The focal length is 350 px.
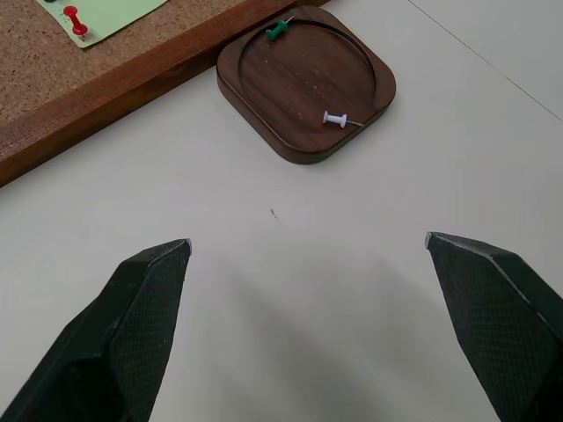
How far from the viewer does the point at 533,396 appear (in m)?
0.061

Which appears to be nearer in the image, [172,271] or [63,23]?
[172,271]

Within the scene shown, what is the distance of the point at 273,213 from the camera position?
7.13 inches

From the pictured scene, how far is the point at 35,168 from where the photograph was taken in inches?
6.82

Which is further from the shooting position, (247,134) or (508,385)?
(247,134)

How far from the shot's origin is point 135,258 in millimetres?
78

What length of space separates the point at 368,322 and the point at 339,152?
94 millimetres

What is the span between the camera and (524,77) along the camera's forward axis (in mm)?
238

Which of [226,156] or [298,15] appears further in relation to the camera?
[298,15]

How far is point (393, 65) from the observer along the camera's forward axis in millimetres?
225

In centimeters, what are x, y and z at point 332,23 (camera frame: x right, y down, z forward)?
(3.5, -11.9, 21.7)

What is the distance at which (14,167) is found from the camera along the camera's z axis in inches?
6.52

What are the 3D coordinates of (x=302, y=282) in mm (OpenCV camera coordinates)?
(12, 34, 167)

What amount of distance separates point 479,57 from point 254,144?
0.574 ft

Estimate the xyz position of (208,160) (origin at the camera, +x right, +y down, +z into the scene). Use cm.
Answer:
(-3.7, -2.8, 18.7)

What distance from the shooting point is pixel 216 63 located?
19.6cm

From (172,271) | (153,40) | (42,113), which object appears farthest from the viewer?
(153,40)

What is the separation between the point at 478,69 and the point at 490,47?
26mm

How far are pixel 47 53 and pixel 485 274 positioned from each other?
224mm

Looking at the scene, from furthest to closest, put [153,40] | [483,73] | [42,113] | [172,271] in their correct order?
[483,73] > [153,40] > [42,113] > [172,271]

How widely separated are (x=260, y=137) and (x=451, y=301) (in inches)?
5.35

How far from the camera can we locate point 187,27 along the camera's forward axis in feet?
0.661

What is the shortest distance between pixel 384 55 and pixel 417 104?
40 millimetres
